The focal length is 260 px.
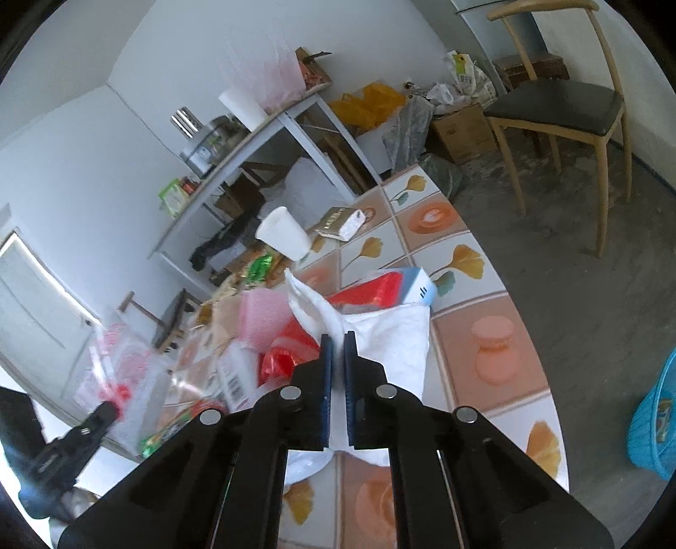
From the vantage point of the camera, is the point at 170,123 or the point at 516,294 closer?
the point at 516,294

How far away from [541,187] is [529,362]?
3.249ft

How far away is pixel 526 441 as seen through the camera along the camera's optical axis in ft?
0.361

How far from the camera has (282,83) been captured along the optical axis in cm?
66.6

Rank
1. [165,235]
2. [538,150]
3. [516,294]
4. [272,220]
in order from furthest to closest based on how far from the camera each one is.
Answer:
[165,235] → [538,150] → [516,294] → [272,220]

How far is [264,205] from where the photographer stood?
1.383m

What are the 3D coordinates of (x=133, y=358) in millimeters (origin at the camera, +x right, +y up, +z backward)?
(-174, -68, -166)

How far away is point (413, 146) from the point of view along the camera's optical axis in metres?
1.084

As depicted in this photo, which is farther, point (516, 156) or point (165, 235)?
point (165, 235)

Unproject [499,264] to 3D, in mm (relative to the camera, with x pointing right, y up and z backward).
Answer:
(524, 49, -716)

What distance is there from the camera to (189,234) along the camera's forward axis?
5.430 feet

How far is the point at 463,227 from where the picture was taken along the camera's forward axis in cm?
27.2

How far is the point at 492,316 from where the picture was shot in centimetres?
18.8

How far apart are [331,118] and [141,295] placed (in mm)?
1799

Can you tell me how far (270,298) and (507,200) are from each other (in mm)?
998

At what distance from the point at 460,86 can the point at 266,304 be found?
5.542 ft

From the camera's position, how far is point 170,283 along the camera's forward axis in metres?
1.802

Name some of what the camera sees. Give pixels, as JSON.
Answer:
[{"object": "white tissue", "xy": [380, 338]}]
